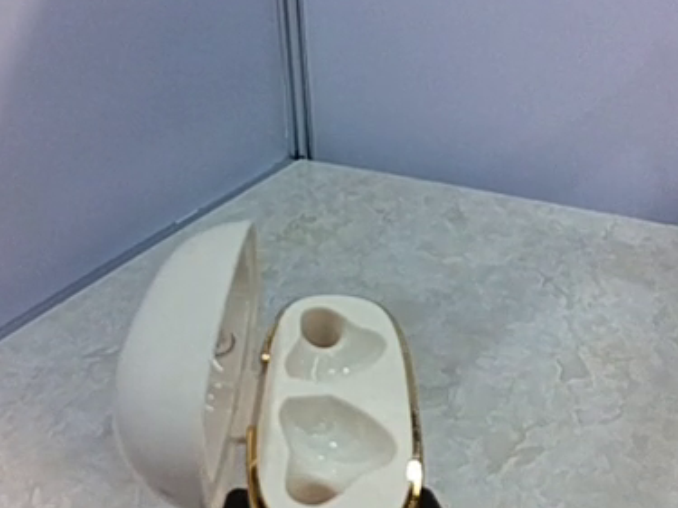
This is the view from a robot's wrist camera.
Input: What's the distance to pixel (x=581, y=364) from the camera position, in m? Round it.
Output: I'd say 0.51 metres.
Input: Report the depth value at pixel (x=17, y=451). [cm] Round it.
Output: The depth is 44 centimetres.
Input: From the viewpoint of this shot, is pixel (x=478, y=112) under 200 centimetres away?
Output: Yes.
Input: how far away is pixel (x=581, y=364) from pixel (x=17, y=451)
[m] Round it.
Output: Close to 0.48 metres.
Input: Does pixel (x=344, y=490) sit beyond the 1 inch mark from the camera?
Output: Yes.
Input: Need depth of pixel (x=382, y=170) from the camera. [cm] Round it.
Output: Approximately 100 centimetres.
